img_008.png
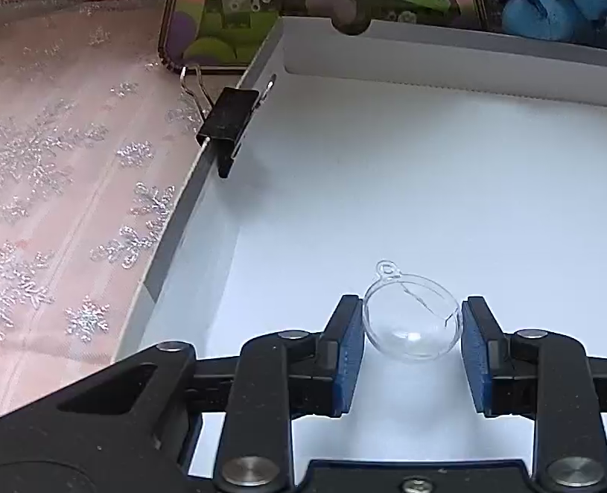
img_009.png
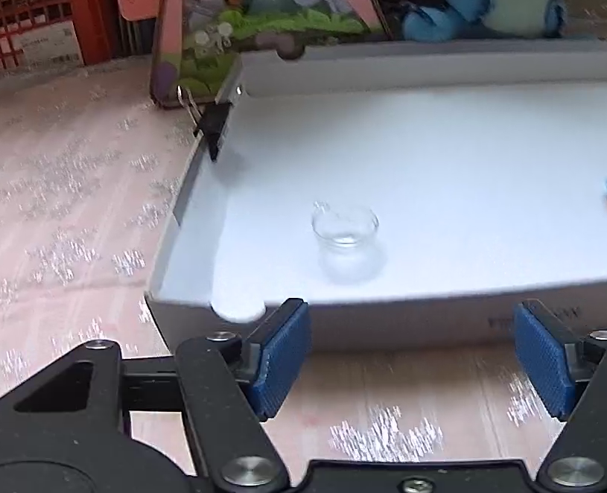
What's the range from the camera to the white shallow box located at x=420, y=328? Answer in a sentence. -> It's about 20.4 centimeters away.
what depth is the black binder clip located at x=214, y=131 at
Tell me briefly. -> Close to 29.7 centimeters.
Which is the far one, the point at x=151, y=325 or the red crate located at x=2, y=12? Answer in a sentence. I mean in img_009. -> The red crate located at x=2, y=12 is the farther one.
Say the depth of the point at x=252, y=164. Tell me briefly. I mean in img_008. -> Looks like 23.5 centimeters.
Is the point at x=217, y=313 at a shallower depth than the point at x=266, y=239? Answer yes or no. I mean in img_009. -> yes
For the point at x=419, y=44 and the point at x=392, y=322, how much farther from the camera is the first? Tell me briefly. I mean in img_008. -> 7.9 centimeters farther.
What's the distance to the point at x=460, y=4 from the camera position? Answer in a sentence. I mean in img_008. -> The point at x=460, y=4 sits about 25.8 centimeters away.
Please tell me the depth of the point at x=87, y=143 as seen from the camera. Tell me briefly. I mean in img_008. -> Roughly 25.4 centimeters.
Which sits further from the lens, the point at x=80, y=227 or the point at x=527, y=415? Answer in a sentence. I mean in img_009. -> The point at x=80, y=227 is further away.
